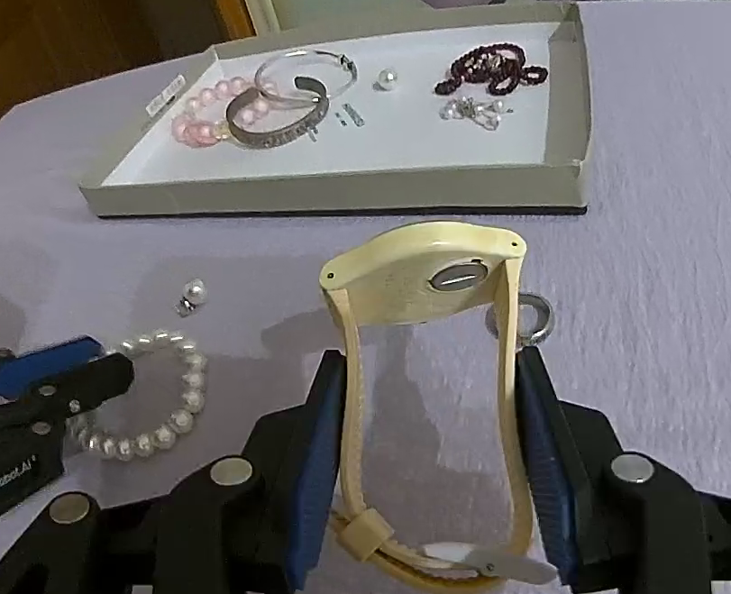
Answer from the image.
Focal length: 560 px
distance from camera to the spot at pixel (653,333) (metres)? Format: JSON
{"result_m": 0.178}

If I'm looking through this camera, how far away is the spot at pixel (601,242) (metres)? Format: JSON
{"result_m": 0.211}

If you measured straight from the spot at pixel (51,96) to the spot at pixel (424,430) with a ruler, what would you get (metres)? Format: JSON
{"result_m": 0.639}

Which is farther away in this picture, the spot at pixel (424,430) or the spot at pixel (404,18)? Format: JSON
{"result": "spot at pixel (404,18)"}

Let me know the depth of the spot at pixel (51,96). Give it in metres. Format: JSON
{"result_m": 0.580}

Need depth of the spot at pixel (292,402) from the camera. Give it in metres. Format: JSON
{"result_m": 0.203}

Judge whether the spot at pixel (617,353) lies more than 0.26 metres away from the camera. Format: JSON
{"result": false}

